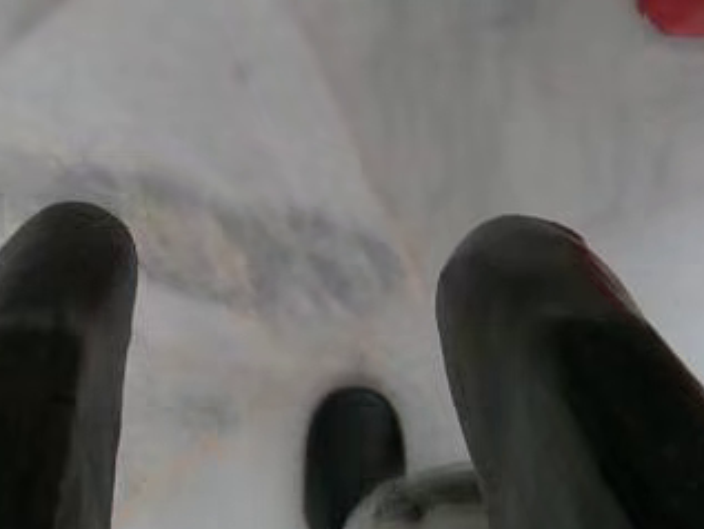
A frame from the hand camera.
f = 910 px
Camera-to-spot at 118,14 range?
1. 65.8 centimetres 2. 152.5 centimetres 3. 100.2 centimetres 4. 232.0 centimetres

1. 65.8 centimetres

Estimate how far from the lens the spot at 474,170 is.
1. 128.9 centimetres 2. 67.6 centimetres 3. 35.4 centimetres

2. 67.6 centimetres

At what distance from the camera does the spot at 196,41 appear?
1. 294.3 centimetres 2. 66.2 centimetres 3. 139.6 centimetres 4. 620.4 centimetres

2. 66.2 centimetres

